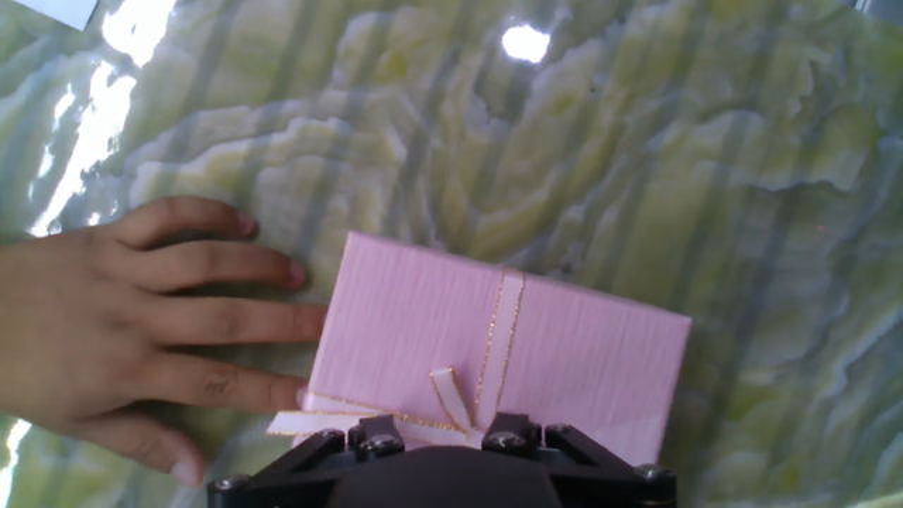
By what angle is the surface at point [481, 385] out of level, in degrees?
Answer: 50
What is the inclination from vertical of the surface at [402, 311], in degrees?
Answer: 76
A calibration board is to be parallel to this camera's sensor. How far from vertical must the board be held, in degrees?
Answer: 89
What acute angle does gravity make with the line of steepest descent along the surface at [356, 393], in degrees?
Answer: 49
